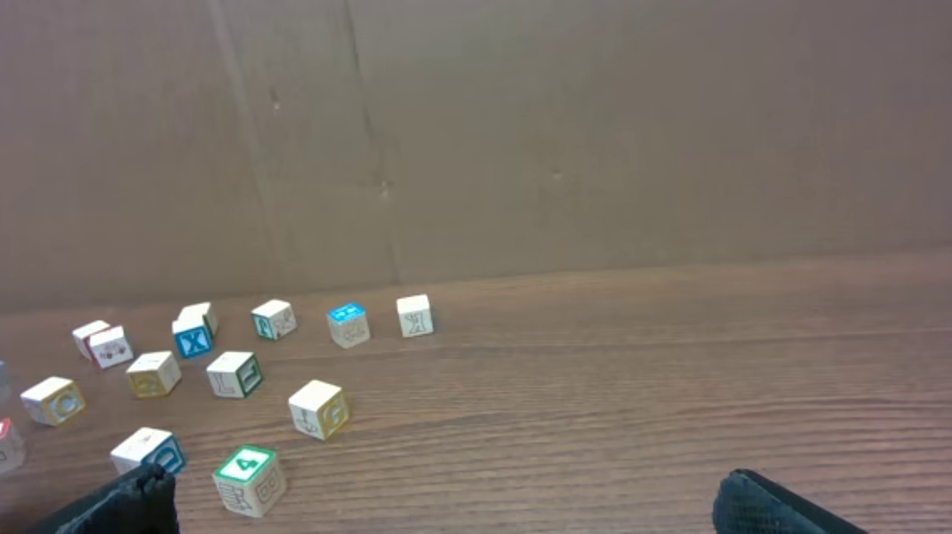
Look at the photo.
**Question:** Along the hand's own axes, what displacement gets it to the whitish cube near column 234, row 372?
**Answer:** Left 191 mm, down 177 mm and forward 318 mm.

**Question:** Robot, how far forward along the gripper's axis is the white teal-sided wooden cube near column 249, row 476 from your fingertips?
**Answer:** About 186 mm.

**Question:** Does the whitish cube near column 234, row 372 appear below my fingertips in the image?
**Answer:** Nope.

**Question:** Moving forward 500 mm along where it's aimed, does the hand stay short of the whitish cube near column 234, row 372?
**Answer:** Nope.

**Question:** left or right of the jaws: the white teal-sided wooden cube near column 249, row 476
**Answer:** Left.

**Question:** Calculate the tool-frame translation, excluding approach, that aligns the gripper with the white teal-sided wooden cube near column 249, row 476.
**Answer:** Left 130 mm and down 168 mm.

